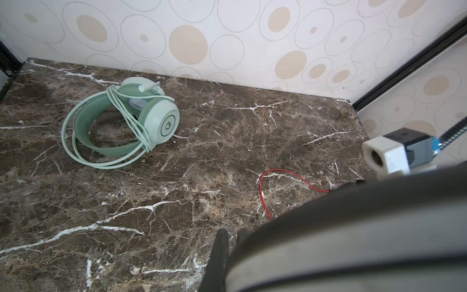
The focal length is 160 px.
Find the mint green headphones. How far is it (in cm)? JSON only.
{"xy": [140, 99], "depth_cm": 35.8}
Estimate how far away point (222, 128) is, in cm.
48.3
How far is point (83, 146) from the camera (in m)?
0.361
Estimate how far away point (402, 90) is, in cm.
62.3
